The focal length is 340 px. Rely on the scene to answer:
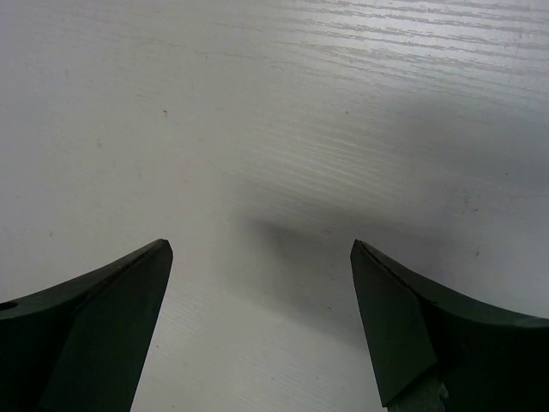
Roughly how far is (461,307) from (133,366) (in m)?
0.10

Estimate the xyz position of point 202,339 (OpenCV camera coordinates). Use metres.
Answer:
(-0.059, 0.105, 0.273)

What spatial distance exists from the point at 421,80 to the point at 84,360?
0.17 metres

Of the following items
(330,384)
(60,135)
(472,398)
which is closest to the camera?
(472,398)

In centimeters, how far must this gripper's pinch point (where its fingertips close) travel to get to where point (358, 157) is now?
7.2

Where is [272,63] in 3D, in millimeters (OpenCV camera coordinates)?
(-1, -79, 179)

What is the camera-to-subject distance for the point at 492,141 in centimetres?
15.0

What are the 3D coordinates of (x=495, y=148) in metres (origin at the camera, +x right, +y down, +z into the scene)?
(0.100, -0.028, 0.151)

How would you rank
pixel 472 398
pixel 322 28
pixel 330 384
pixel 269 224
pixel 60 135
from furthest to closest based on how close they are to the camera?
pixel 60 135 > pixel 330 384 > pixel 269 224 > pixel 322 28 > pixel 472 398

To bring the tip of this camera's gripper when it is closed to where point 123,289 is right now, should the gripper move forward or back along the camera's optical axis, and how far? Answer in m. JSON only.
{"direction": "back", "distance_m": 0.047}

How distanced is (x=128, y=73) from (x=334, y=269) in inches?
7.22

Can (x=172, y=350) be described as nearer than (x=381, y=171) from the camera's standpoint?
No

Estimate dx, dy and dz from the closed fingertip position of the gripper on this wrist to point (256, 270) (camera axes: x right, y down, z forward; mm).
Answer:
(-6, 24, 78)

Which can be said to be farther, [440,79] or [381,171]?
[381,171]

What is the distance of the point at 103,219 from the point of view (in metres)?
0.28

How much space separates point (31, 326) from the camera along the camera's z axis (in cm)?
6.4

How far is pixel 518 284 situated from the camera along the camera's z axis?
16.4cm

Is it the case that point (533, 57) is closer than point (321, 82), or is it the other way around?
point (533, 57)

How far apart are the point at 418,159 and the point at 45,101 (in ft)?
0.90

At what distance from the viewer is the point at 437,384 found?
0.240 feet

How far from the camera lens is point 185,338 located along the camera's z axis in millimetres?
281

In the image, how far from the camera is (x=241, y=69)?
0.19 meters

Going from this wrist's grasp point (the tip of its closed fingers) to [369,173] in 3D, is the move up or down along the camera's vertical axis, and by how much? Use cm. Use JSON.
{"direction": "up", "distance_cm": 3.6}

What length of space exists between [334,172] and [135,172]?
0.485 ft

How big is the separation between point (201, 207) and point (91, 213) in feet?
0.38

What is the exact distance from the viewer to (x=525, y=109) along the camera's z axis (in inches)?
5.58

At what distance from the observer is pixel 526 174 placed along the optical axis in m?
0.15
